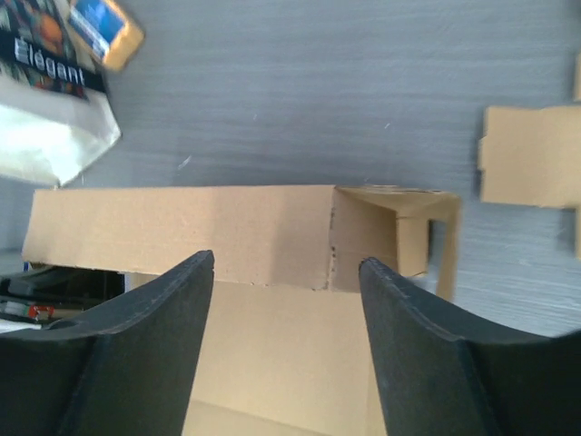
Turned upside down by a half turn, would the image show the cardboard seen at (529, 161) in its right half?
no
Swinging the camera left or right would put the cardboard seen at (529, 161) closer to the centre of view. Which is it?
right
